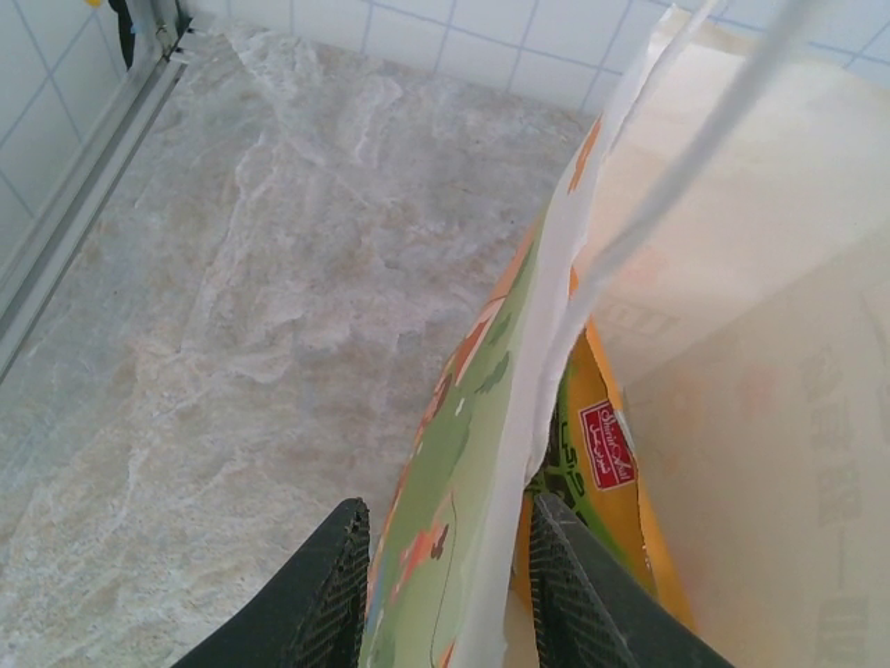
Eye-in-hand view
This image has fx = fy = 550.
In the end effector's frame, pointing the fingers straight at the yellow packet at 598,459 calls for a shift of 6.0 cm right and 7.0 cm down.
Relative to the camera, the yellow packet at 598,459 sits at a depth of 21.7 cm.
